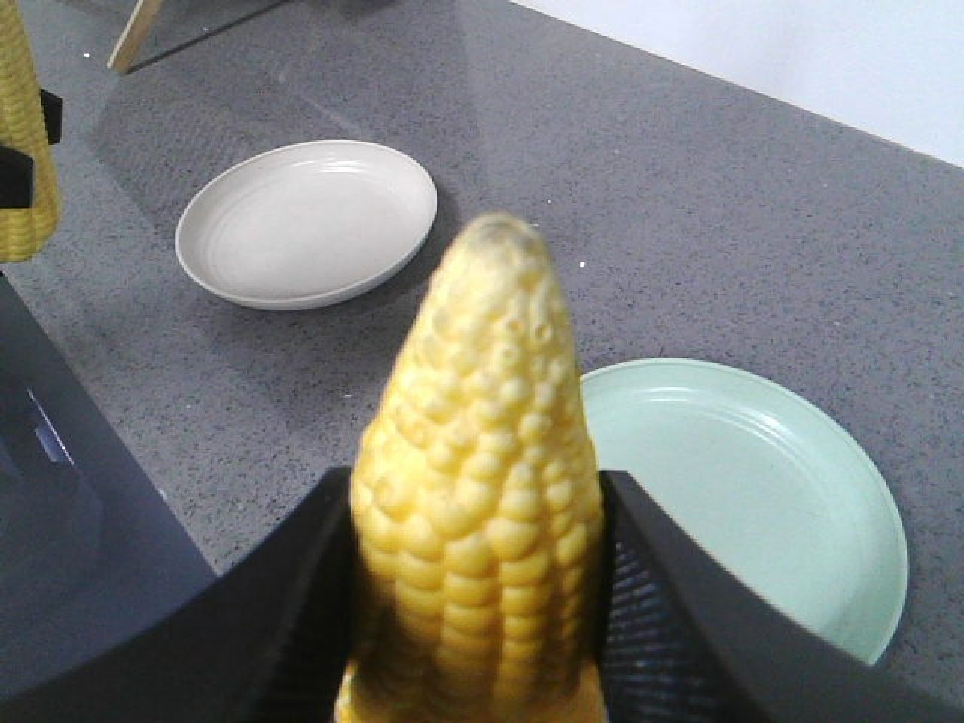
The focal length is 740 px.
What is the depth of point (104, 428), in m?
0.477
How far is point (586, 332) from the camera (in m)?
0.494
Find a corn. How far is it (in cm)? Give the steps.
Location: (476, 500)
Opposite edges: (356, 468), (595, 468)
Apparent size = 595 - 356 = 239 px
Physical size ≈ 3.2 cm
Distance from the camera = focal length · physical size / apparent size = 740 · 3.2 / 239 = 9.9 cm
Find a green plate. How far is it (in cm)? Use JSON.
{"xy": [777, 493], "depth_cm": 39.2}
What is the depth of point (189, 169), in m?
0.680
